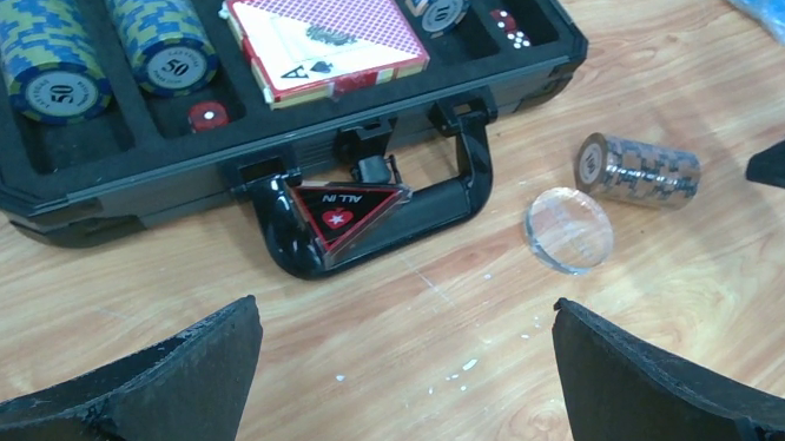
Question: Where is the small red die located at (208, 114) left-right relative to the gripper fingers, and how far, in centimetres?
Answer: 9.8 cm left.

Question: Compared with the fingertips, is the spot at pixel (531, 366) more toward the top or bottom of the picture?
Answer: Bottom.

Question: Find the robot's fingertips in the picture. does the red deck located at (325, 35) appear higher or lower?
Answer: Higher.

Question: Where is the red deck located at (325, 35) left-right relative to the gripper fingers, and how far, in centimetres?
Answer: 4.4 cm left.

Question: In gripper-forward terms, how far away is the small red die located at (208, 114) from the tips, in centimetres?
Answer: 12.6 cm.

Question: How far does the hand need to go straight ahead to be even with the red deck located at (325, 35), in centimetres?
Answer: 17.4 cm.

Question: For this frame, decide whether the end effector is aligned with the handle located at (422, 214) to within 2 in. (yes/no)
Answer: No.

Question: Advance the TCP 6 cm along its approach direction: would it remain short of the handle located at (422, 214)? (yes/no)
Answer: Yes.

